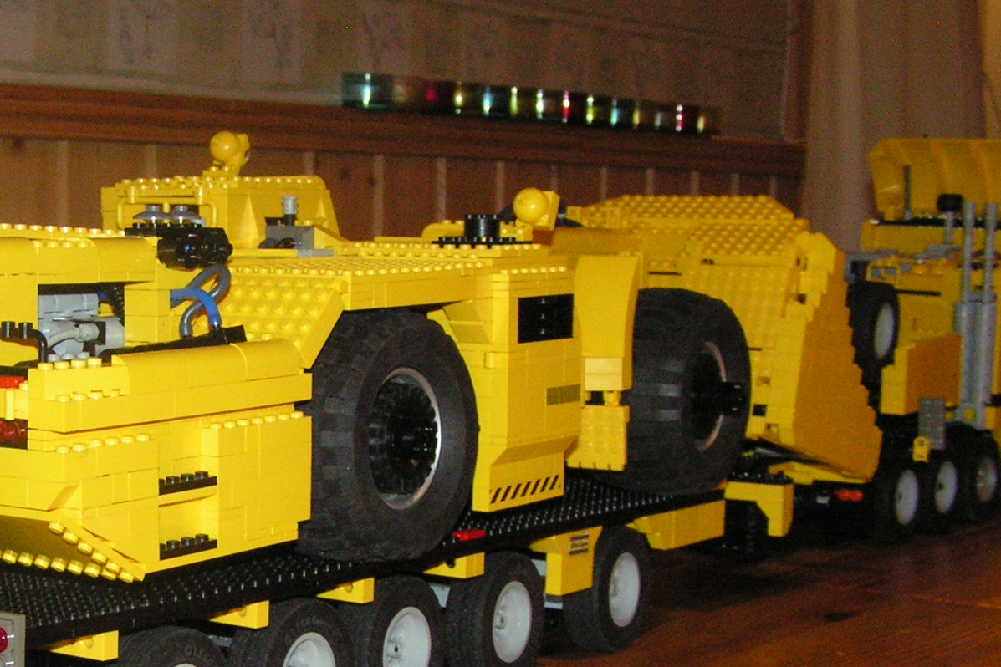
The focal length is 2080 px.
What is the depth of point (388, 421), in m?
0.811
